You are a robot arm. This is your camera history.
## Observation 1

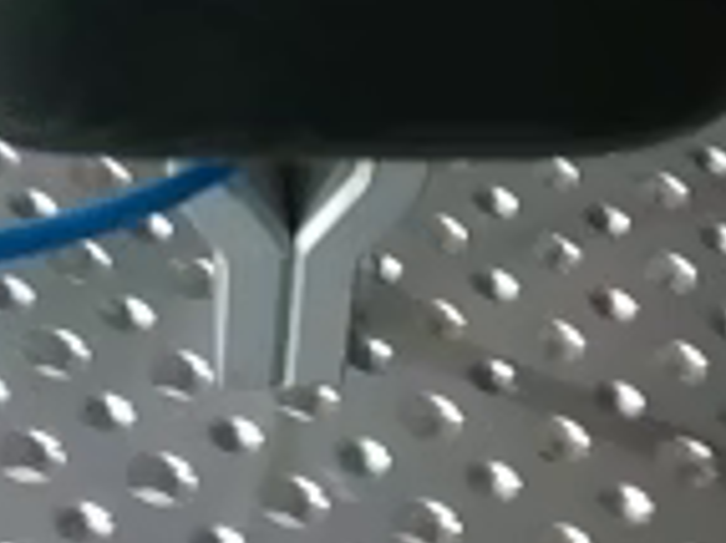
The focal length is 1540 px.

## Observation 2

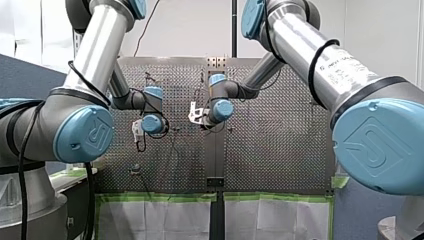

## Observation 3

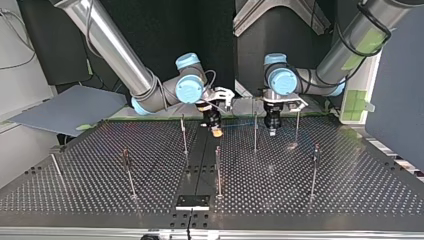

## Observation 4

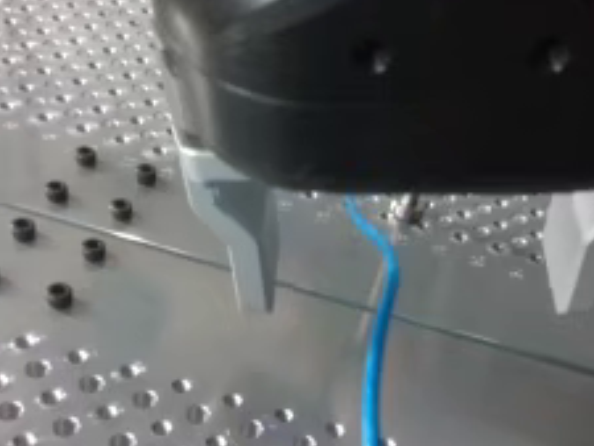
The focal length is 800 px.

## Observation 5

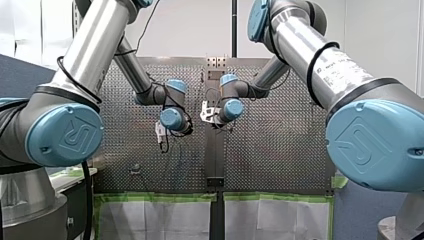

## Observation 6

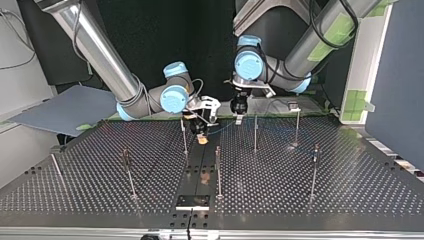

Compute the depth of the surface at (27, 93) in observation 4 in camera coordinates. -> 43.4 centimetres
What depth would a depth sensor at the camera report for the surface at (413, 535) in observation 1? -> 23.2 centimetres
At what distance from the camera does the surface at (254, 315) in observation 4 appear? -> 33.8 centimetres
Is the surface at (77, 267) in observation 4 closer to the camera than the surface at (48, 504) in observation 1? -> No
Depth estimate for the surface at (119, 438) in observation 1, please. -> 23.0 centimetres
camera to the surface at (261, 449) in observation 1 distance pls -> 23.4 centimetres
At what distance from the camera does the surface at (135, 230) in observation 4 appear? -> 36.6 centimetres
